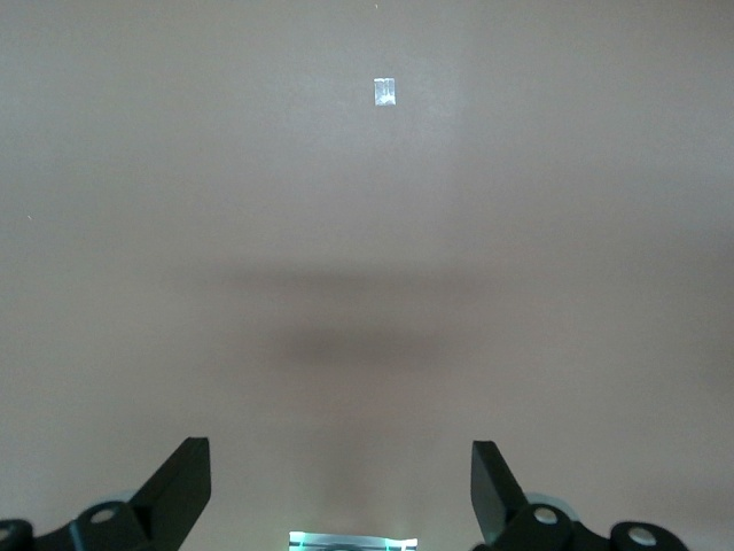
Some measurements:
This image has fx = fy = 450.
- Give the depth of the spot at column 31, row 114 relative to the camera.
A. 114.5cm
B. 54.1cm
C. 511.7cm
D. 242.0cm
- B
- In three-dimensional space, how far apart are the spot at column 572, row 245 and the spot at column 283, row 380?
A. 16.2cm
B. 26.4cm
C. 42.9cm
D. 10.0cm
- C
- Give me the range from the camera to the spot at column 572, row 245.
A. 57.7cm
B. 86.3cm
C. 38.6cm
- A
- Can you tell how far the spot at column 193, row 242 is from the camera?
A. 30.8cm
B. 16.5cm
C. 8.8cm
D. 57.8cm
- D
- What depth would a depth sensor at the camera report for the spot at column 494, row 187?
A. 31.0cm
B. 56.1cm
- B
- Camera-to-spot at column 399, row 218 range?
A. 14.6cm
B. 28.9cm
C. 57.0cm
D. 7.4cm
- C
